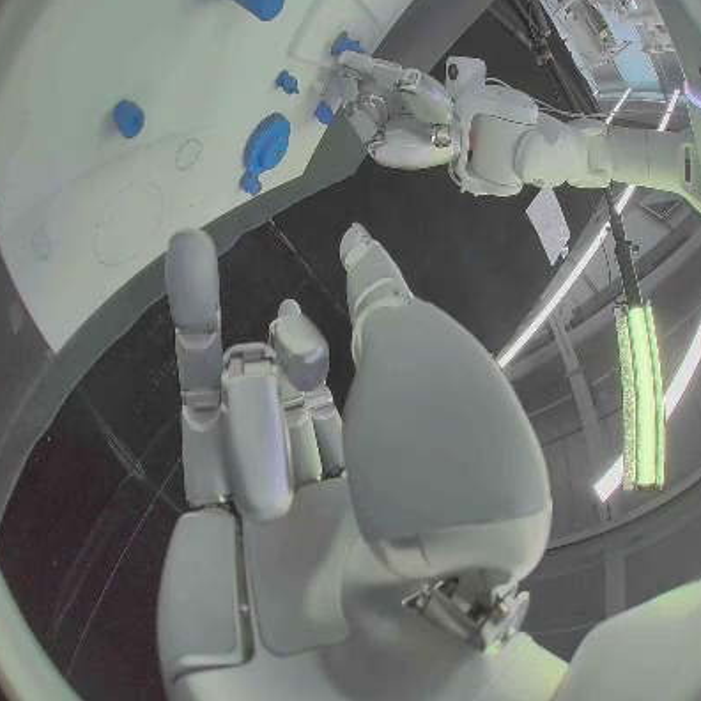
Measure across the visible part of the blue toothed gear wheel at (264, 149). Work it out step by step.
Actual span ~ 7.9 cm
Endpoints: (240, 185), (286, 117)
Span in pixels = sqrt((286 - 240)**2 + (185 - 117)**2) = 82 px
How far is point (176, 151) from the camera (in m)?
0.123
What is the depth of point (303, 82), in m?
0.194
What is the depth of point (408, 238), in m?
1.022
